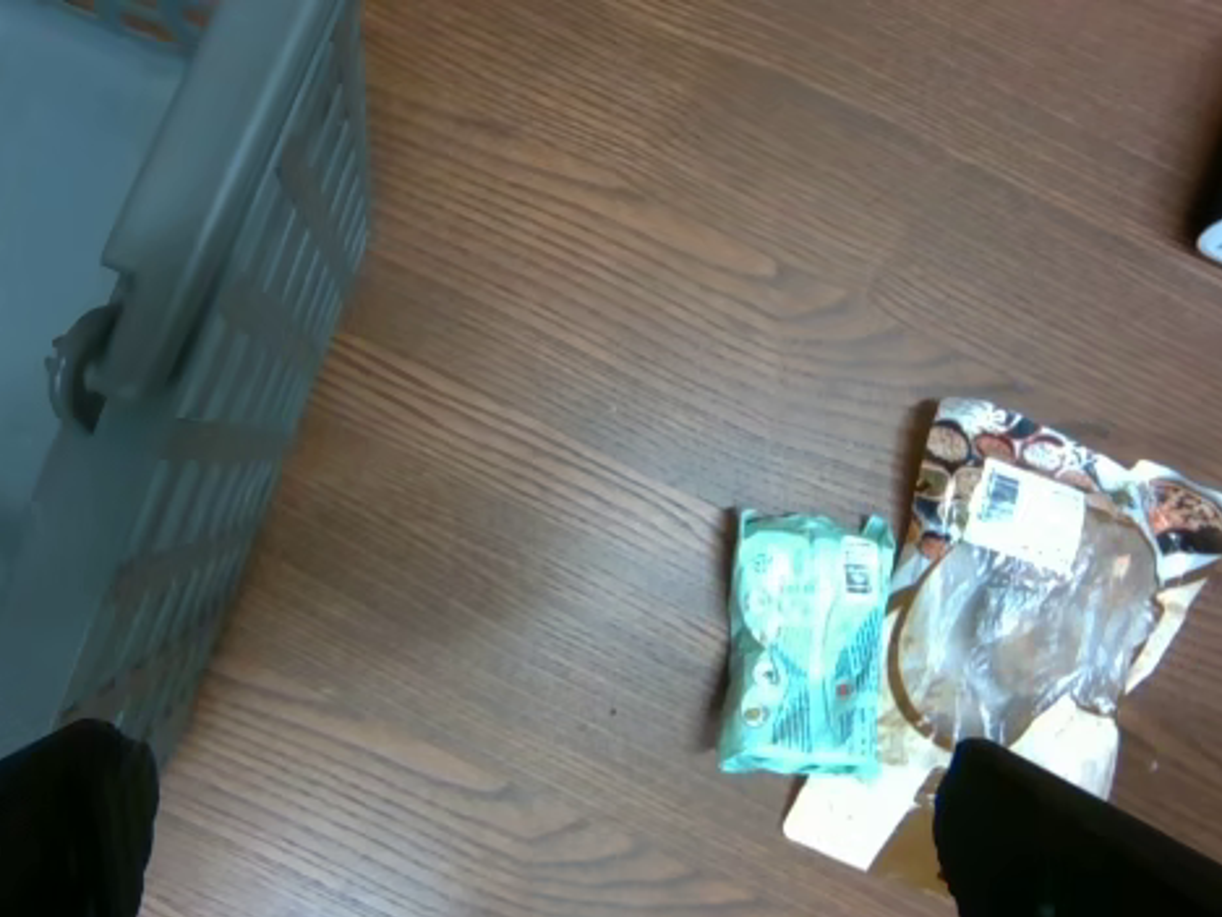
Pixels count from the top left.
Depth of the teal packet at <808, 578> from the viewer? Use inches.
15.3 in

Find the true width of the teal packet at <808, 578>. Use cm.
6.8 cm

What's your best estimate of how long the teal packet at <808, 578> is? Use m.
0.114 m

